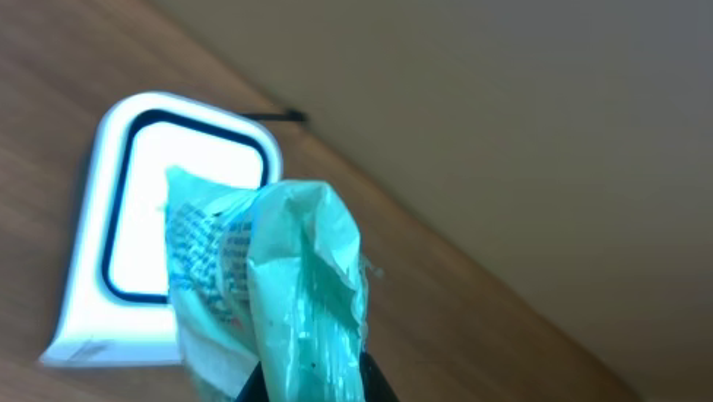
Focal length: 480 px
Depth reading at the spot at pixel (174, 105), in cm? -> 20.4 cm
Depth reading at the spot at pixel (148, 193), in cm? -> 19.8 cm
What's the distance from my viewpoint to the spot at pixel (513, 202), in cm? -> 41.2 cm
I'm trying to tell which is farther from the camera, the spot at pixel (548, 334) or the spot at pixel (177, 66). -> the spot at pixel (548, 334)
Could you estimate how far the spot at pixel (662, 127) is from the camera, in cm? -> 31.5 cm
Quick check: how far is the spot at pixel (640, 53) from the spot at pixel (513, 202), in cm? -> 16.1 cm
